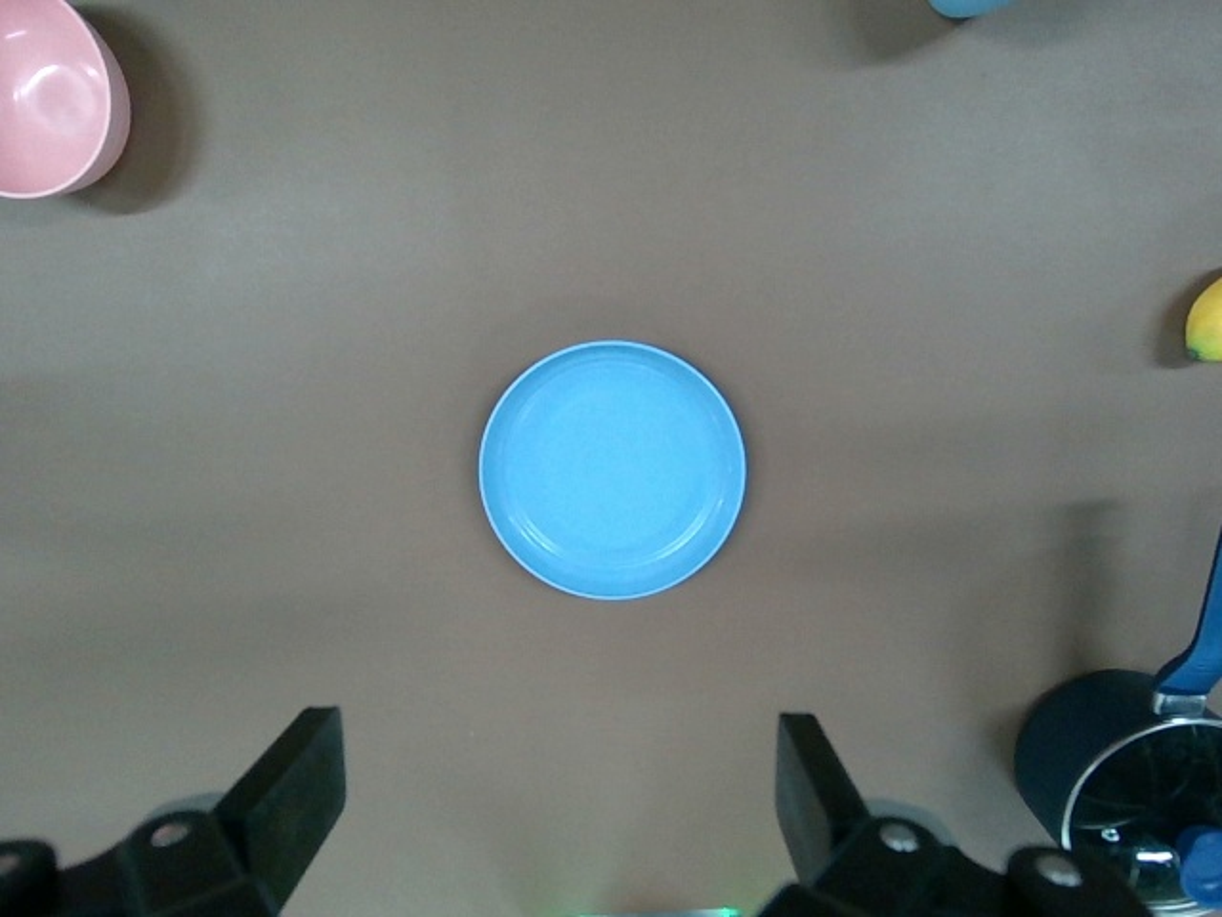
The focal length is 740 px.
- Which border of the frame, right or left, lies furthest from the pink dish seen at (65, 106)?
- right
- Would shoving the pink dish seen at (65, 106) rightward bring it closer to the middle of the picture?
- yes
